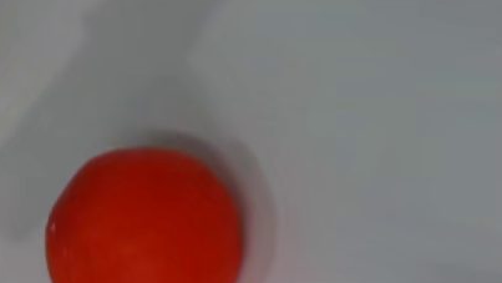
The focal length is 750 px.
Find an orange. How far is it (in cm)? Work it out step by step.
Location: (143, 230)
Opposite edges: (46, 249), (242, 249)
Span in pixels = 242 − 46 = 196 px
True span ≈ 7.6 cm
Depth = focal length × true span / span in pixels = 750 × 7.6 / 196 = 29.1 cm
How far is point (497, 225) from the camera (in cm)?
26.8
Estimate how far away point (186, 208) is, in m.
0.29
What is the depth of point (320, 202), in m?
0.30
